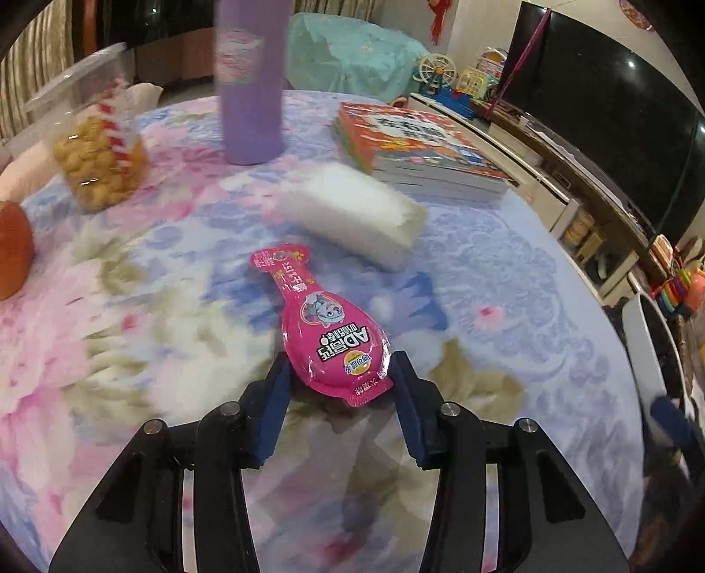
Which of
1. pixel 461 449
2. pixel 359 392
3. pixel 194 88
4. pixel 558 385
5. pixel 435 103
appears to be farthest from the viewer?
pixel 194 88

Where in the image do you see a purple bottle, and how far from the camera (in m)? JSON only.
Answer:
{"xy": [251, 88], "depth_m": 0.169}

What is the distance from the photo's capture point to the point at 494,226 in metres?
0.217

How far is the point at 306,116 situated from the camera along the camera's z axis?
312mm

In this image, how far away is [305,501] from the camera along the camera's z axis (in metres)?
0.085

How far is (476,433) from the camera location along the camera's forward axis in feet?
0.210

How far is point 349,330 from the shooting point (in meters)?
0.116

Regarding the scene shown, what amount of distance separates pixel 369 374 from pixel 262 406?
4.4 cm

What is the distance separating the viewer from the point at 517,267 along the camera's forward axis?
187mm

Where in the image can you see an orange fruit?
(13,251)

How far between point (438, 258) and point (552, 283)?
0.115 m

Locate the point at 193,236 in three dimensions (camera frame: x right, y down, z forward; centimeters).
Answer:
(-10.1, -3.7, 16.6)

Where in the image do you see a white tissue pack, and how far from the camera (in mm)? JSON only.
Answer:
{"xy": [353, 212], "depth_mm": 152}

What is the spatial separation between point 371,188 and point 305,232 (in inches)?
2.07

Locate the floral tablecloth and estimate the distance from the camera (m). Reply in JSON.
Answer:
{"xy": [485, 273], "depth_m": 0.178}

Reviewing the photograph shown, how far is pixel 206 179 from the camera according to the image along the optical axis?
205mm

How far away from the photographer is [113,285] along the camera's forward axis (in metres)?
0.134

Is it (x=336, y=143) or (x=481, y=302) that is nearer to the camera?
(x=481, y=302)

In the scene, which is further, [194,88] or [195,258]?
[194,88]

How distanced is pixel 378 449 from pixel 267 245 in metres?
0.133

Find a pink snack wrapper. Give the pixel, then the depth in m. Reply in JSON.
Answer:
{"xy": [326, 326], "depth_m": 0.119}

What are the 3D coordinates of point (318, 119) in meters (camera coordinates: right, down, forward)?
(-0.027, -0.226, 0.310)
